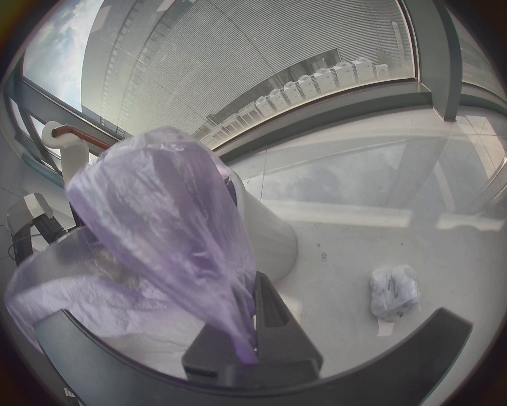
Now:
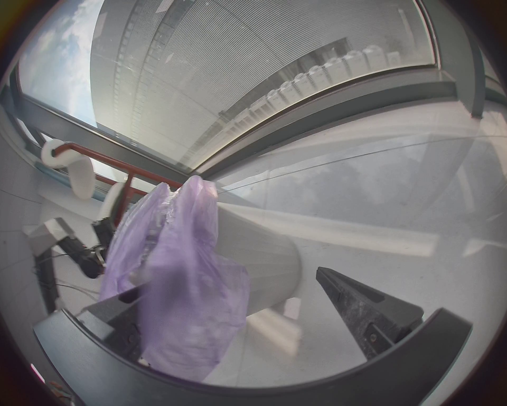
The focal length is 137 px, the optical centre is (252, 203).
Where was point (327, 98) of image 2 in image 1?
[317, 106]
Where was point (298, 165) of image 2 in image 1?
[291, 161]
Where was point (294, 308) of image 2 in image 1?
[293, 283]
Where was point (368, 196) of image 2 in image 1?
[350, 184]
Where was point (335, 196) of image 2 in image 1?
[323, 185]
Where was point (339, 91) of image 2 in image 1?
[327, 101]
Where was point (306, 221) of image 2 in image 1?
[300, 206]
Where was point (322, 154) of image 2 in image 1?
[311, 152]
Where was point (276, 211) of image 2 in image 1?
[272, 200]
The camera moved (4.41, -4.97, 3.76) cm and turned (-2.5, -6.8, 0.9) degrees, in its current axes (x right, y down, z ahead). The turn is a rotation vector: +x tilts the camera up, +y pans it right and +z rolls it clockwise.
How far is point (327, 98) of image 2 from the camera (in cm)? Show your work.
Match in image 1: (317, 106)
Lens distortion: too large to triangulate
Estimated depth ≈ 28.8 cm
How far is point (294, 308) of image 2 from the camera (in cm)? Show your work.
Match in image 1: (293, 283)
Lens distortion: too large to triangulate
Estimated depth ≈ 24.4 cm
